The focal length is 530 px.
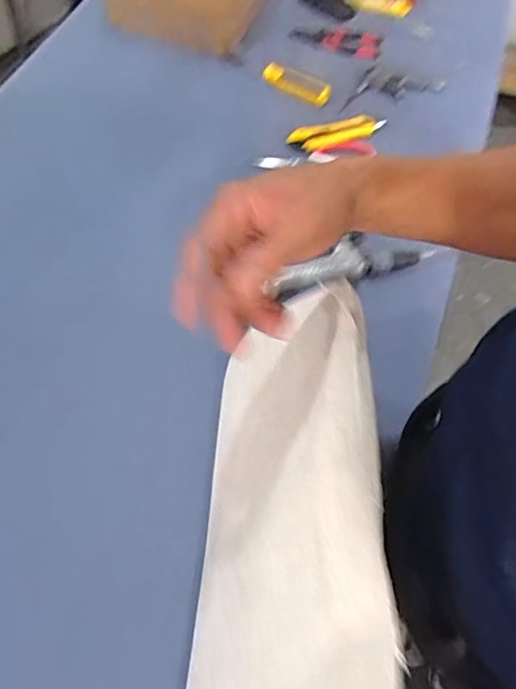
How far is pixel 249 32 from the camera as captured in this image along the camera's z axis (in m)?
0.890

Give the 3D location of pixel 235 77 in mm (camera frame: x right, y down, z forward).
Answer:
(-37, -432, 861)

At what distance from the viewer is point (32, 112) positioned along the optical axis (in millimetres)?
790

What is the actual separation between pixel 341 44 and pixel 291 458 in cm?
80.0

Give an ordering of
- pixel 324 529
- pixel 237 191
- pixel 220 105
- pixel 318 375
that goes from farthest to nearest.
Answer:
pixel 220 105
pixel 318 375
pixel 324 529
pixel 237 191

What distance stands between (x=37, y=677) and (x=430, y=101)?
962 millimetres

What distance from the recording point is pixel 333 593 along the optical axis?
341mm

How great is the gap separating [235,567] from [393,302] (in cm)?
40.7

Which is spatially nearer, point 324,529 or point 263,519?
point 324,529

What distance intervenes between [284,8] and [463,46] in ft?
1.022

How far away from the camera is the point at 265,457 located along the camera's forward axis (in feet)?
1.429

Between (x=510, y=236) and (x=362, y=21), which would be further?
(x=362, y=21)

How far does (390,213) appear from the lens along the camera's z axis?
35.4cm

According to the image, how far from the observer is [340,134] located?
802 millimetres

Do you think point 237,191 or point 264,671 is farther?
point 264,671

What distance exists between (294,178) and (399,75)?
69.3 centimetres

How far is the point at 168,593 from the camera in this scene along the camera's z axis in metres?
0.682

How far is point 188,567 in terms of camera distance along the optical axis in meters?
0.697

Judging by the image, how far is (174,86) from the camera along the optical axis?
0.824 meters

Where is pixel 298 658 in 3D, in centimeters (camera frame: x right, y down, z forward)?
(2.6, 20.3, 34.4)

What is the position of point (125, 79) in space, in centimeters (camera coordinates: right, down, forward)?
(-20.2, -40.4, 81.0)

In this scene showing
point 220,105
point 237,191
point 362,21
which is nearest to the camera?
point 237,191

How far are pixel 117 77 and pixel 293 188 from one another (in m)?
0.641
